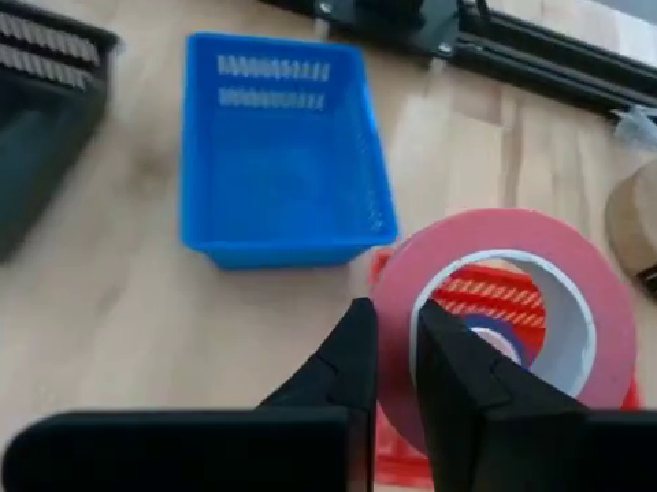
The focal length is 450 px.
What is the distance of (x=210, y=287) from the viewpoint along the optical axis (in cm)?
26.6

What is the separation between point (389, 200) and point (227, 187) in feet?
0.368

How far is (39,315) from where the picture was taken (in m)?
0.243

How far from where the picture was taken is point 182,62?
33.8 centimetres

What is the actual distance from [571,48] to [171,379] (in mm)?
442

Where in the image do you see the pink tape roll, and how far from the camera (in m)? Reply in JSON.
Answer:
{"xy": [505, 321], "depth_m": 0.274}

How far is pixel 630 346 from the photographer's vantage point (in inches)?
4.17

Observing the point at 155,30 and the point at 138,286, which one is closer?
the point at 138,286

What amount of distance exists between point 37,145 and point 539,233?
29.8 cm

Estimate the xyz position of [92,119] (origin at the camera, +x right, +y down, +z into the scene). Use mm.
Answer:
(-148, -79, 287)

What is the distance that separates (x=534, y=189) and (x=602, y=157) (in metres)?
0.090

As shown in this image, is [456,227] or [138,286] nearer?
[456,227]

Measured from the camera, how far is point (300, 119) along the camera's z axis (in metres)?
0.333

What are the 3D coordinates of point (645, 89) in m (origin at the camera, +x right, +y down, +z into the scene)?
(0.310, -0.153, 0.414)

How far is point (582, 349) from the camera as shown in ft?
0.350

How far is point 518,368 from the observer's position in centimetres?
6.9

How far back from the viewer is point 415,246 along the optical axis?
0.107 m

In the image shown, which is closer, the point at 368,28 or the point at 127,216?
the point at 127,216
